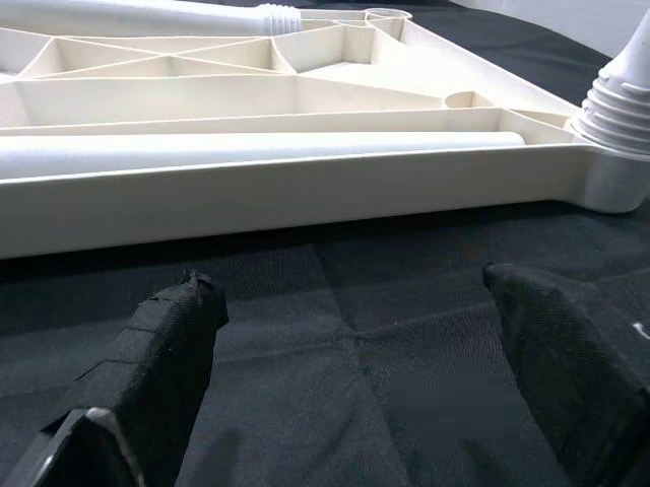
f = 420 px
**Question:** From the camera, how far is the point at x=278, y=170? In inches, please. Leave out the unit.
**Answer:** 6.7

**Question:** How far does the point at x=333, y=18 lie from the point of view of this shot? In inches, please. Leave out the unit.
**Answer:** 16.8

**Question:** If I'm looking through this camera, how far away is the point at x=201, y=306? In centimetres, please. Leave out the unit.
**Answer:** 8.9

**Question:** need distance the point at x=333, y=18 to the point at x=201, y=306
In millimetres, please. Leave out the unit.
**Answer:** 418

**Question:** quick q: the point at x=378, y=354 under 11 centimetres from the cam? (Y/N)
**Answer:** N

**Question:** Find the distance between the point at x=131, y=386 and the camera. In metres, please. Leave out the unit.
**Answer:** 0.063

